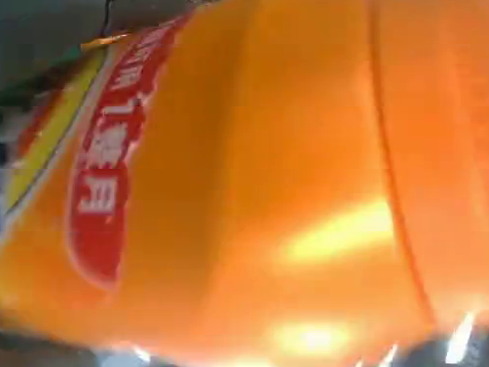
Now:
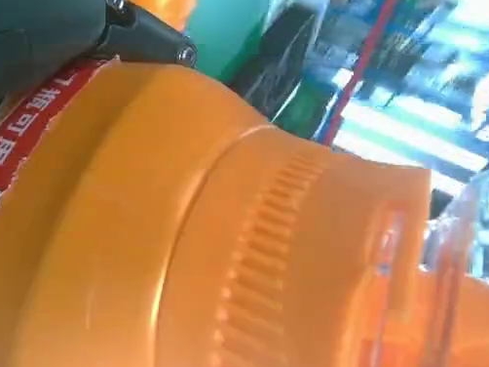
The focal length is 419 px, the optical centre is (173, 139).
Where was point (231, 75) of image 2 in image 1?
hidden
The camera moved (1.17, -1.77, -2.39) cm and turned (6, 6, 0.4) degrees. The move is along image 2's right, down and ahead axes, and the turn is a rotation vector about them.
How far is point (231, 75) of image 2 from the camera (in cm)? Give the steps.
In image 1: hidden, so can't triangulate
Depth by eye ≈ 82.6 cm
